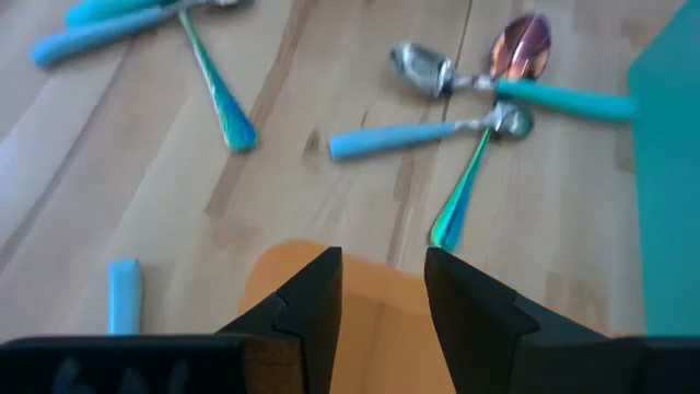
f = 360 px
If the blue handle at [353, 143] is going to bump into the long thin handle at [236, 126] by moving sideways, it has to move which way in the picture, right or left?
Left

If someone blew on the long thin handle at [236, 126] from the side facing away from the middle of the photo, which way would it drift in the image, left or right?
Right

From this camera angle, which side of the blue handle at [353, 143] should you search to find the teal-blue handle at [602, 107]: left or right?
Right

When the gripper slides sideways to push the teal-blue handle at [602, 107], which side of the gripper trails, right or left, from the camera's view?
Left

